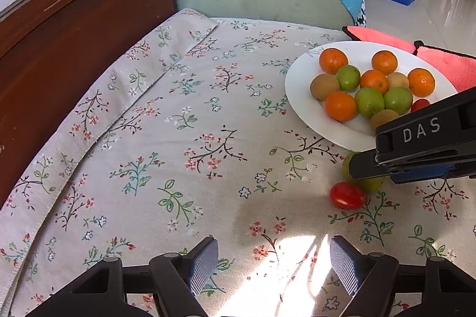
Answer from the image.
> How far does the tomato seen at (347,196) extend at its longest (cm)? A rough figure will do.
Looks like 3 cm.
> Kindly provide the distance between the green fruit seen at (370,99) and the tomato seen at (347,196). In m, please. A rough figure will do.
Close to 0.10 m.
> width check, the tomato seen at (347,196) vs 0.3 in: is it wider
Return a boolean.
True
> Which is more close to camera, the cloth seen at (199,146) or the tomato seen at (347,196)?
The tomato is in front.
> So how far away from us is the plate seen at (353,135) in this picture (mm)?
It's 243 mm away.
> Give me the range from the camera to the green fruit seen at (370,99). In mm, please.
The depth is 244 mm.
